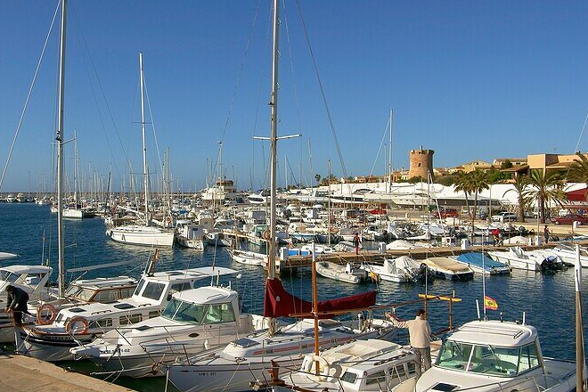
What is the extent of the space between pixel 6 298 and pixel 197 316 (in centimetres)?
987

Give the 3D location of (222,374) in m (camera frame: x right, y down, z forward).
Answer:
(-2.05, 5.08, 16.27)

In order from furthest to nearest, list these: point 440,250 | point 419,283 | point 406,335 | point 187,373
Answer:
1. point 440,250
2. point 419,283
3. point 406,335
4. point 187,373

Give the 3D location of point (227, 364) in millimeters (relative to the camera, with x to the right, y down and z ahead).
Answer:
(-1914, 4841, 16420)

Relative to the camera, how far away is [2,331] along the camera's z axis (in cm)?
2119

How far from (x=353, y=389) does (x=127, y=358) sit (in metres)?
7.07

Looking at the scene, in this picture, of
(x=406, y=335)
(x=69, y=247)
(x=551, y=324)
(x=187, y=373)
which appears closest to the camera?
(x=187, y=373)

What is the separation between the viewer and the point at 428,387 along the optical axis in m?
13.5

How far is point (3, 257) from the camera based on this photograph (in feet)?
89.5

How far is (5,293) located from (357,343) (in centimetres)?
1577

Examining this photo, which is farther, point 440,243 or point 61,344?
point 440,243

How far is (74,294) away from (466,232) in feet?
166

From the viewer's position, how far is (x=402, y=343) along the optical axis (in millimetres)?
21390

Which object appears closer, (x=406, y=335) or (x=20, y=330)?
(x=20, y=330)

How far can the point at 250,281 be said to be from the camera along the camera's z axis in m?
41.9

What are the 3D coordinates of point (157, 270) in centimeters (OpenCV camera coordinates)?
(-1198, 652, 4982)

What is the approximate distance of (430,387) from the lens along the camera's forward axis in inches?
530

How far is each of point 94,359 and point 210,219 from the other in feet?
190

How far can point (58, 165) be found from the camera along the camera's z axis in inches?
969

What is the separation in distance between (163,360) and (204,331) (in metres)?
1.60

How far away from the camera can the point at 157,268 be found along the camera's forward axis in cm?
5069

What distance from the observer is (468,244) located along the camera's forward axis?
2197 inches
